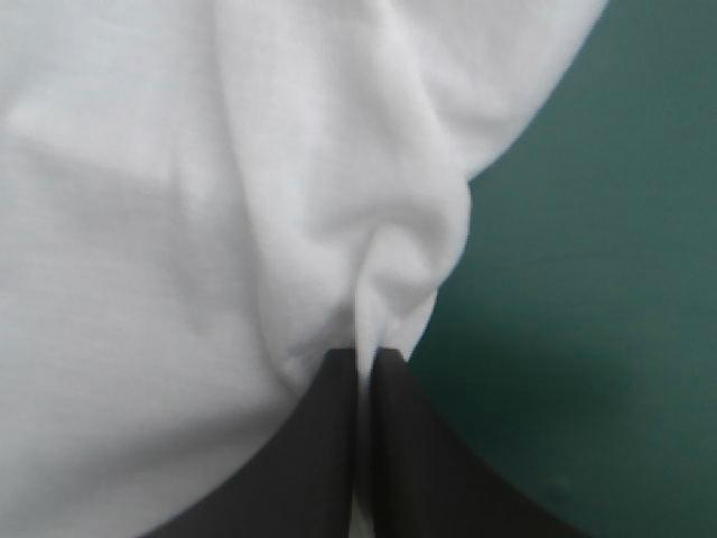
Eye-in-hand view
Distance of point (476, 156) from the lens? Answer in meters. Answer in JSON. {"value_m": 0.109}
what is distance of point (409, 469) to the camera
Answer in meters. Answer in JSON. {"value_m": 0.075}
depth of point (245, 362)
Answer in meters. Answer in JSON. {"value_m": 0.119}
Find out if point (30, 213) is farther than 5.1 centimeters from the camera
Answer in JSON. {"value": true}
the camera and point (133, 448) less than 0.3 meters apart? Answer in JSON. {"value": true}
